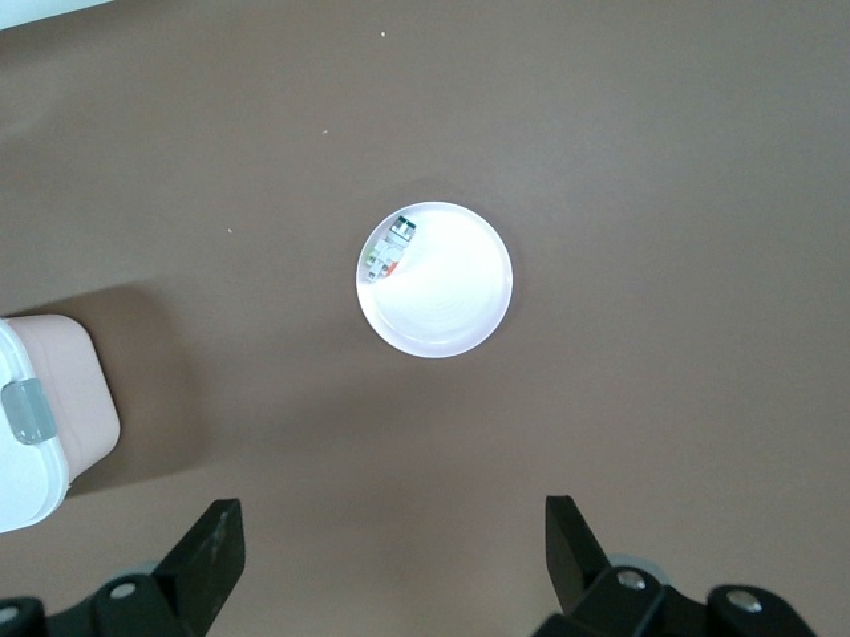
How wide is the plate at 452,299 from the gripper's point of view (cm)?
18.5 cm
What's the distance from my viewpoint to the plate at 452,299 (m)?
0.620 m
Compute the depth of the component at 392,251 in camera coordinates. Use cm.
58.7 cm
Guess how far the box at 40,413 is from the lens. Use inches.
20.4 in
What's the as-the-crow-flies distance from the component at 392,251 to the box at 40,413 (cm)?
40.0 cm
